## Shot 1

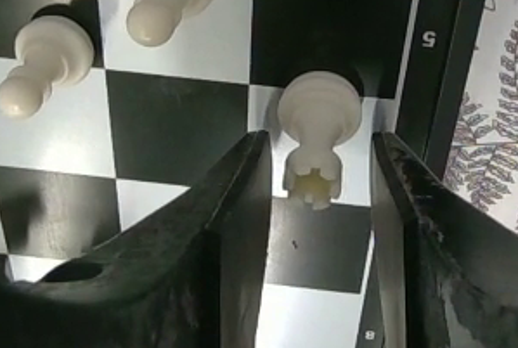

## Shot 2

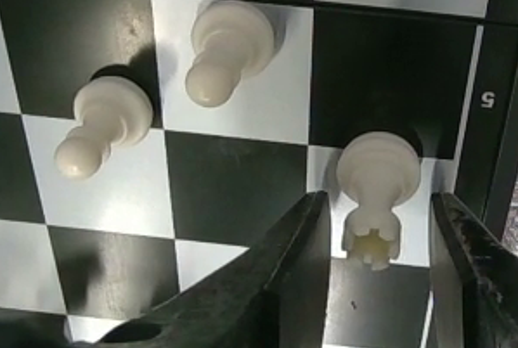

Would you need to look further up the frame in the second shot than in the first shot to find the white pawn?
no
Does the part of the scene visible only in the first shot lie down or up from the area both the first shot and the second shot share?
down
